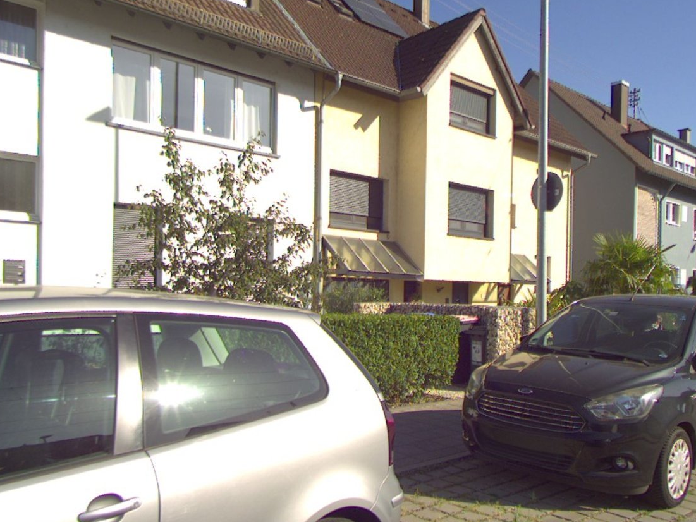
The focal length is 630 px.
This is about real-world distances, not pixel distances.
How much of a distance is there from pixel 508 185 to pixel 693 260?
58.1 ft

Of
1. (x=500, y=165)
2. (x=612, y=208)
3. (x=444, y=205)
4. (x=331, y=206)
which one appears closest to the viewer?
(x=331, y=206)

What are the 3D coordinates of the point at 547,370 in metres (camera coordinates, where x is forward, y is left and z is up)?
(4.91, -1.54, -0.82)

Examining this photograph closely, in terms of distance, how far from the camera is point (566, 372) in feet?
15.8

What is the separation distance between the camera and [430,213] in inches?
627

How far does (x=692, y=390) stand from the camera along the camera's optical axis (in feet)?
14.9

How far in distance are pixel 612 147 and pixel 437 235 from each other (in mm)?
15178

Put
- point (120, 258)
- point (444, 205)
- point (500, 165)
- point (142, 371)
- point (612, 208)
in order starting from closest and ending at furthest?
point (142, 371), point (120, 258), point (444, 205), point (500, 165), point (612, 208)

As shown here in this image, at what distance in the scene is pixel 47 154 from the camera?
35.0 ft

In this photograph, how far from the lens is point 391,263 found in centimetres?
1636

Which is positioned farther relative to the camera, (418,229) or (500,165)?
(500,165)

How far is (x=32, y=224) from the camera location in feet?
34.7

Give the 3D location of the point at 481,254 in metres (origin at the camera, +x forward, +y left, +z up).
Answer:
(17.36, -3.63, 0.14)

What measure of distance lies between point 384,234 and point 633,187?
15.5 meters

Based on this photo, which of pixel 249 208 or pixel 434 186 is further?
pixel 434 186

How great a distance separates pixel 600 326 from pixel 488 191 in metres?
11.8

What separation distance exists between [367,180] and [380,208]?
0.80 metres

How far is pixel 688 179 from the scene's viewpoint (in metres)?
28.6

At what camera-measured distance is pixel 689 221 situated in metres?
30.6

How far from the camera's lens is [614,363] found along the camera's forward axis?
4.88 m

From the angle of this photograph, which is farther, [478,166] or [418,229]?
[478,166]

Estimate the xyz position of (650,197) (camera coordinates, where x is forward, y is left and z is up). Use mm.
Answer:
(27682, -12923, 2594)

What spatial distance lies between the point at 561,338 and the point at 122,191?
8.68 meters
